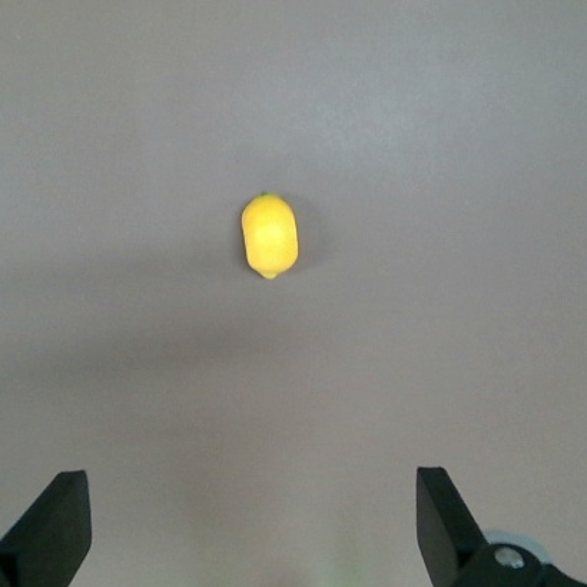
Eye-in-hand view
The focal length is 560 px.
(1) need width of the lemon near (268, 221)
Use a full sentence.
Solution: The lemon near (268, 221) is roughly 54 mm across.
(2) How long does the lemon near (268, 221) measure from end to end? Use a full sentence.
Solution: The estimated length of the lemon near (268, 221) is 89 mm.
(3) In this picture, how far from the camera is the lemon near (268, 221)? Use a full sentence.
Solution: The lemon near (268, 221) has a depth from the camera of 578 mm.
